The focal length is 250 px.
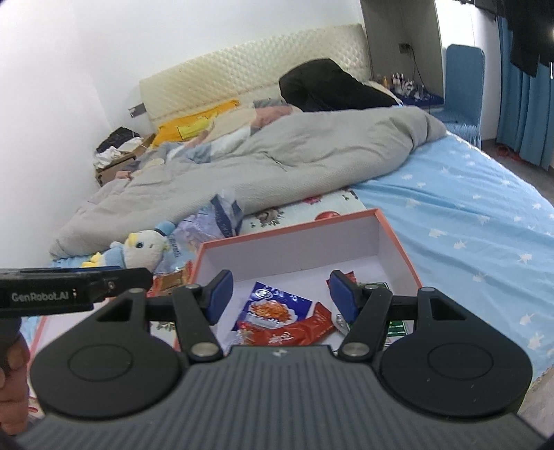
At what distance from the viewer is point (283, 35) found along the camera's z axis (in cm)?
157.5

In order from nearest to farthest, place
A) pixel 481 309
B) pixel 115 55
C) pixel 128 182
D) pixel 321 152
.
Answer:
pixel 481 309, pixel 321 152, pixel 128 182, pixel 115 55

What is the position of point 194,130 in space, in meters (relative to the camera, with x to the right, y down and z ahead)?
(-0.566, -0.556, 1.569)

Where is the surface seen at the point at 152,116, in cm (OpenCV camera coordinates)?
(-104.2, -80.5, 181.0)

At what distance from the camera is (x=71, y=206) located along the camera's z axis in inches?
51.89

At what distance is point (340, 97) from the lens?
3.442ft

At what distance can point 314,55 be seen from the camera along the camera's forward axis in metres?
1.658

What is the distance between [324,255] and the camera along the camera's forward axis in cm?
49.1

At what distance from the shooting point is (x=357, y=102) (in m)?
1.026

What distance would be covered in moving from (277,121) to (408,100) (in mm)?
1252

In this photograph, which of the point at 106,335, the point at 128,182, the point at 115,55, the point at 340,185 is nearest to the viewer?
the point at 106,335

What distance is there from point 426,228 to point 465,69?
1.449 meters

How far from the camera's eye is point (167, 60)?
5.418 ft

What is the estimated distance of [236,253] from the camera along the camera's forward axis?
48.2cm

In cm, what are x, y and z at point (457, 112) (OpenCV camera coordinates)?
(124.3, -71.1, 137.6)

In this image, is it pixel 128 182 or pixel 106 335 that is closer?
pixel 106 335

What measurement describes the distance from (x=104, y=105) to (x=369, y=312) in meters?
2.555

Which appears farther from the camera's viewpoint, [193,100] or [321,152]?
[193,100]

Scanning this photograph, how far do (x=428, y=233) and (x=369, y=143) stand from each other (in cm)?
34.8

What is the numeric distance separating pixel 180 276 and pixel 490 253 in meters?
0.670

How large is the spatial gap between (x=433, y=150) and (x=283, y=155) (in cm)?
53.9

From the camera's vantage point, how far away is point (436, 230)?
49.1 centimetres
